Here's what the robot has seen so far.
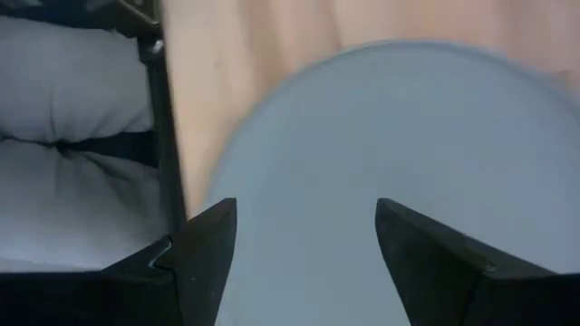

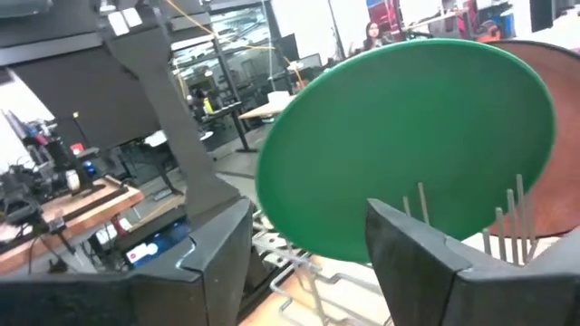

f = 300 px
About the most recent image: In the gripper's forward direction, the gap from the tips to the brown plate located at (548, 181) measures 0.163 m.
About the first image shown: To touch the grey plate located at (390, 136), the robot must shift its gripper 0.056 m to the right, 0.003 m up and 0.093 m forward.
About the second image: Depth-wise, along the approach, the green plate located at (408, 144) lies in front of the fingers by 0.146 m.
